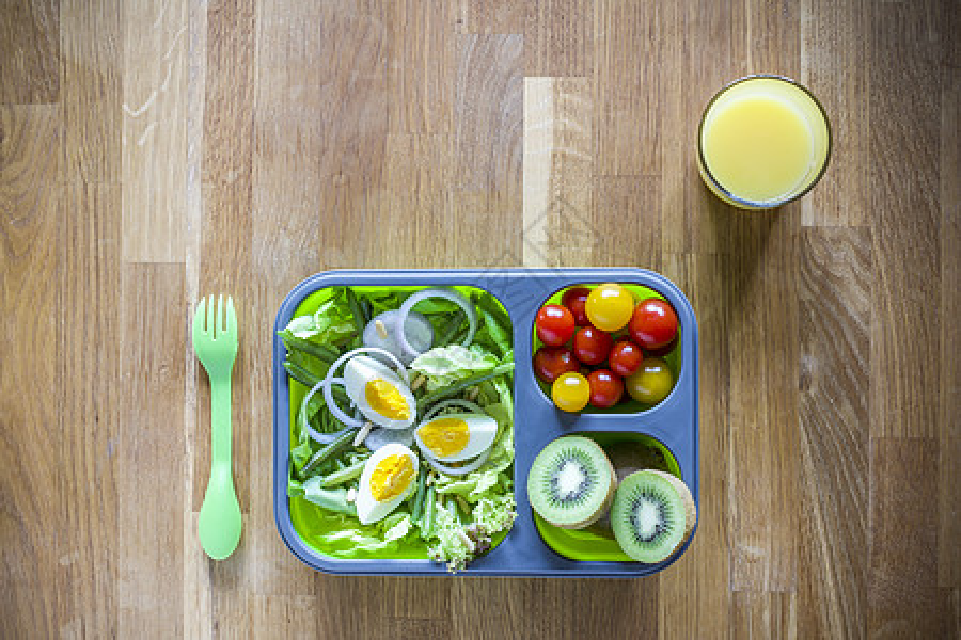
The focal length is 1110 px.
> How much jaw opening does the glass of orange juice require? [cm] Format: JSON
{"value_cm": 7.3}
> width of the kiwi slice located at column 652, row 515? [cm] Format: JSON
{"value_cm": 4.8}
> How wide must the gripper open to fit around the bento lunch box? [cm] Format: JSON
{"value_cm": 22.7}
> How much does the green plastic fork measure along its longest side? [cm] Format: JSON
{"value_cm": 15.3}
